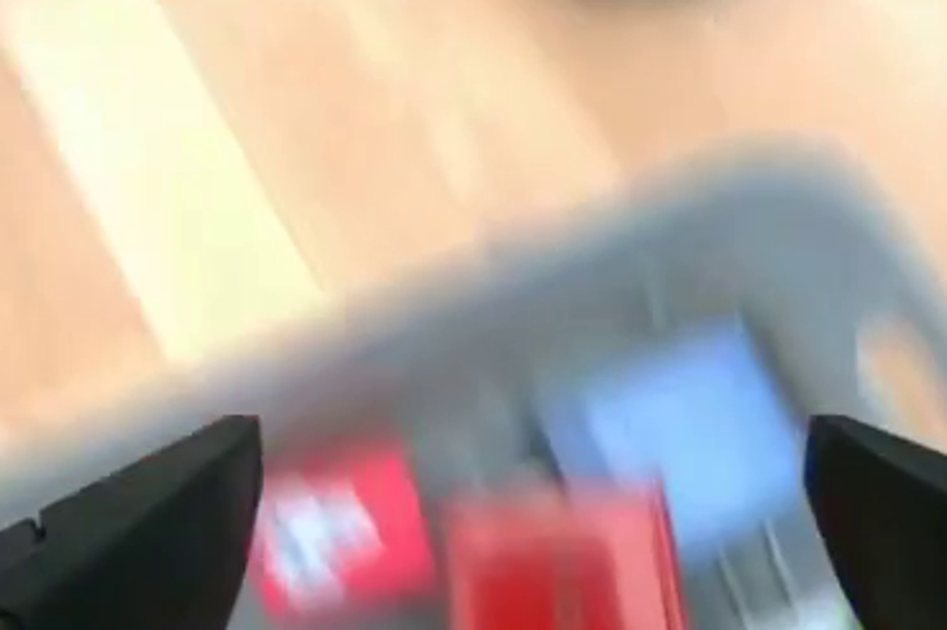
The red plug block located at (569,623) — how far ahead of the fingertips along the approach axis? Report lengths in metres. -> About 0.034 metres.
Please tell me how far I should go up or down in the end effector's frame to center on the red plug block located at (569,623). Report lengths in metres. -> The gripper should go 0.059 metres down.
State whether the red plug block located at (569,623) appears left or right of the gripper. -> Right for the red plug block located at (569,623).
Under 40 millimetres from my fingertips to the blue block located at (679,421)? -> no
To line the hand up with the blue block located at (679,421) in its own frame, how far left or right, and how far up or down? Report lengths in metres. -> Move 0.041 metres right and 0.035 metres down.
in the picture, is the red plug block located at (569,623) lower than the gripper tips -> Yes.
